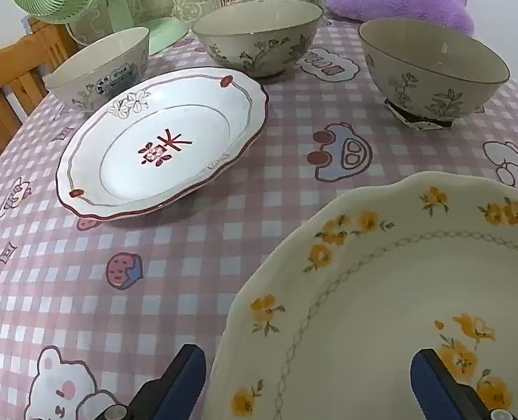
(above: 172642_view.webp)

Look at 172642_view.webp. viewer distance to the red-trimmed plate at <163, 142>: 26.0 cm.
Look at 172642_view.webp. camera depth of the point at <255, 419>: 9.6 cm.
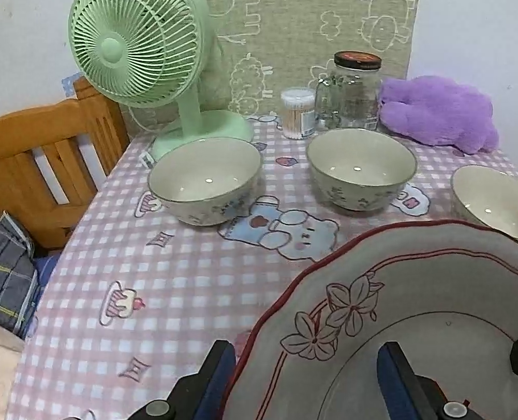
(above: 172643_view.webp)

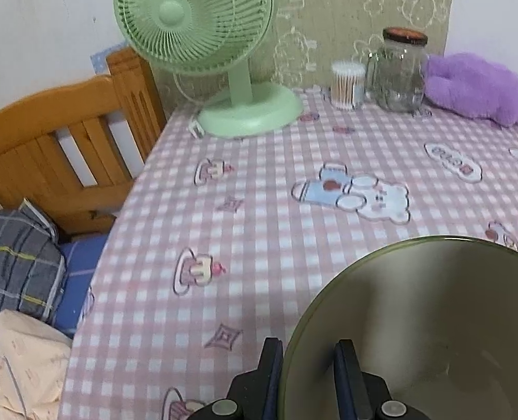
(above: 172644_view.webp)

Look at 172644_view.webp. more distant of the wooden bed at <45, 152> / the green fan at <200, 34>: The wooden bed.
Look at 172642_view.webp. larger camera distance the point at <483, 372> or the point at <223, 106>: The point at <223, 106>.
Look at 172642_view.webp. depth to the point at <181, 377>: 8.8 cm.
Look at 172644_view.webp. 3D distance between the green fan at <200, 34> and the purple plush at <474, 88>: 44.8 cm.
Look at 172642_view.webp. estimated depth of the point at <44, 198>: 26.1 cm.
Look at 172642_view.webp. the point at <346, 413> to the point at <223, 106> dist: 24.4 cm.
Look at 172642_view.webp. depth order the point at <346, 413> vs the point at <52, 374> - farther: The point at <52, 374>.
